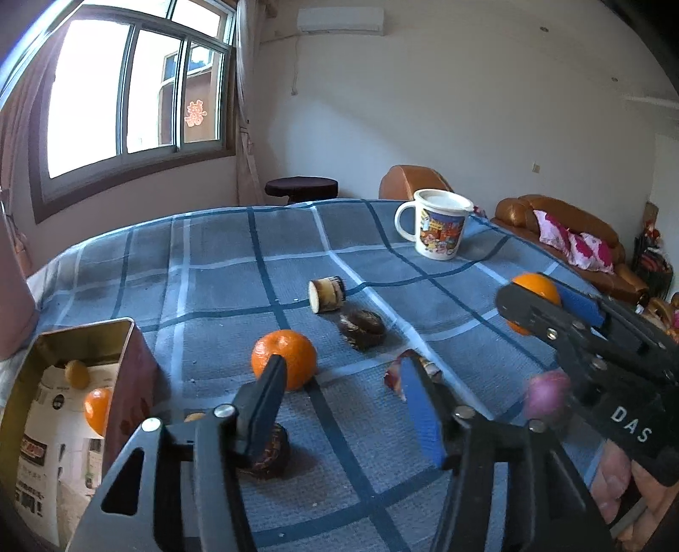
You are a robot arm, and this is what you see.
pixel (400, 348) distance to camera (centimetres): 22.5
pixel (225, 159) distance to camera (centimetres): 186.1
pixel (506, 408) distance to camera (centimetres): 16.5
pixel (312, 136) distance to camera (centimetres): 215.4
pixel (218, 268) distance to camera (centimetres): 31.2
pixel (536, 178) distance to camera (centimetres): 200.2
